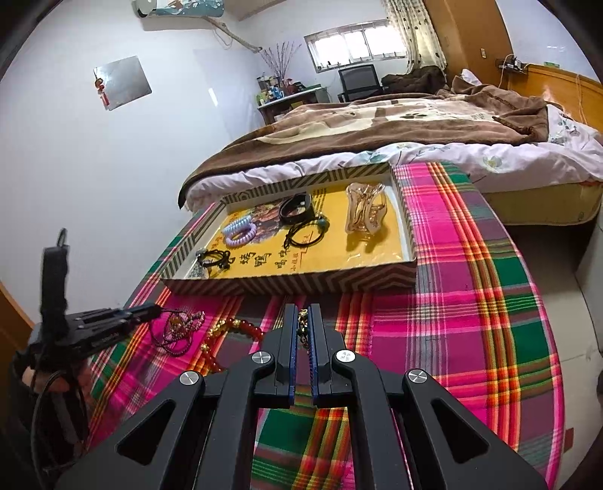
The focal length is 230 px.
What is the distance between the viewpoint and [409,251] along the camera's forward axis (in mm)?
218

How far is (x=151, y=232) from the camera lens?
1299 mm

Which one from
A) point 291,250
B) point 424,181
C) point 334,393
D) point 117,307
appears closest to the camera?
point 334,393

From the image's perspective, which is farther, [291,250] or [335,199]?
[335,199]

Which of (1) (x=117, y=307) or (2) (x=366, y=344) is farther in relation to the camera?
(1) (x=117, y=307)

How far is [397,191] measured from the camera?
0.928 feet

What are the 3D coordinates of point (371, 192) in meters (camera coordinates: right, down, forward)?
(0.084, -0.070, 0.254)

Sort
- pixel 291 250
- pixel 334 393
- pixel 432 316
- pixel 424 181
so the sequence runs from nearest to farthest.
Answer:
pixel 334 393
pixel 432 316
pixel 291 250
pixel 424 181

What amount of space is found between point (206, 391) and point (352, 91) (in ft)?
9.471

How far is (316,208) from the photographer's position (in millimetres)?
348

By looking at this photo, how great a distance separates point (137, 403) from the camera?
17.3 centimetres

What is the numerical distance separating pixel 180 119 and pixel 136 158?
0.520 metres

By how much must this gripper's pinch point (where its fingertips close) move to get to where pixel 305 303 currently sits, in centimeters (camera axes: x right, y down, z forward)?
(0.4, 1.3, 9.6)

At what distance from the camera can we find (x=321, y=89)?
7.193ft

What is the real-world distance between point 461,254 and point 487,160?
50.8 centimetres

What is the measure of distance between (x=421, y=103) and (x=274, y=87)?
188.7cm

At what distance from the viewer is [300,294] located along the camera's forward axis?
0.234 m

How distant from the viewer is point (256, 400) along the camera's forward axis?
6.5 cm

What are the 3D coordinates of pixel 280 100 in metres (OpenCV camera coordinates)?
(-0.217, -1.726, 2.210)

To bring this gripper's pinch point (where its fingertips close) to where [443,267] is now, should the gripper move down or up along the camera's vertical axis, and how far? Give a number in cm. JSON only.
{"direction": "up", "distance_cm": 2.2}

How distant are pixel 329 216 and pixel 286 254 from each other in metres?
0.085

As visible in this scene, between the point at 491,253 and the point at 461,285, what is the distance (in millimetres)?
60

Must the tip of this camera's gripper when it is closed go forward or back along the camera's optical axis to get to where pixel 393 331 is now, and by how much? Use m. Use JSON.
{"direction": "forward", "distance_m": 0.042}

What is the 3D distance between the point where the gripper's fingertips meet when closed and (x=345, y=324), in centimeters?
7.8

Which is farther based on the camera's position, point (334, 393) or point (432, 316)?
point (432, 316)

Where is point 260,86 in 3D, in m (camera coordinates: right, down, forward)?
(-0.492, -2.077, 2.313)

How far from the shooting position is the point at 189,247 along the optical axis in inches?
13.88
